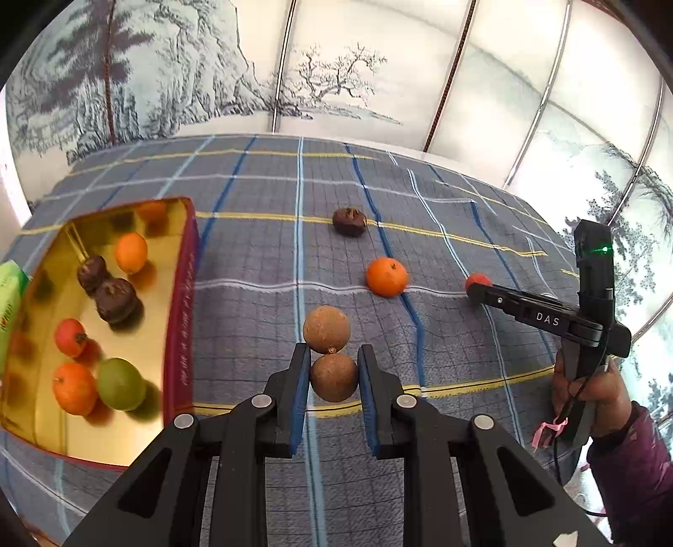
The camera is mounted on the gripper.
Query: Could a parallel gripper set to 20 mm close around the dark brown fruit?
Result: no
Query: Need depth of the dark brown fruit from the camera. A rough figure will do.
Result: Close to 282 mm.
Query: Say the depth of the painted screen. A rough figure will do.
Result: Somewhere near 517 mm.
